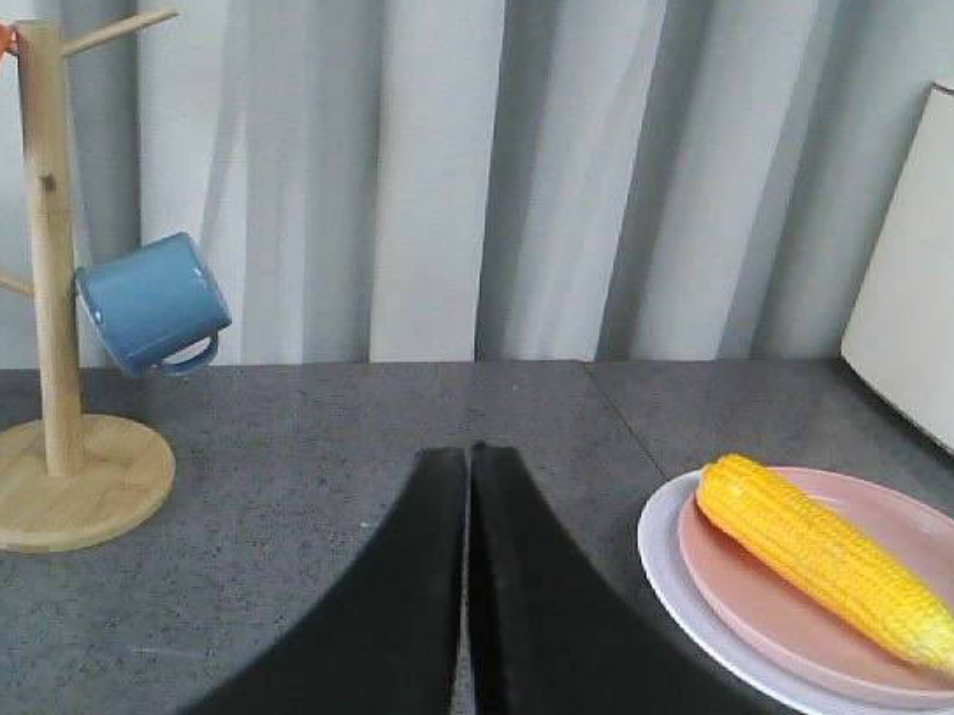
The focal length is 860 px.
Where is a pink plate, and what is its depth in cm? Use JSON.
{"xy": [773, 615], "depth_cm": 50.7}
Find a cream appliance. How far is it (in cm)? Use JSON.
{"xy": [937, 338], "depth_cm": 75.3}
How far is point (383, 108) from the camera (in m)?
0.671
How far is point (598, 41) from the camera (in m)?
0.672
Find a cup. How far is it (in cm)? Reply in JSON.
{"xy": [151, 303], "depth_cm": 50.2}
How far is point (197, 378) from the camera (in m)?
0.696
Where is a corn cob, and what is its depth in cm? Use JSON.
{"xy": [780, 524], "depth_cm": 52.1}
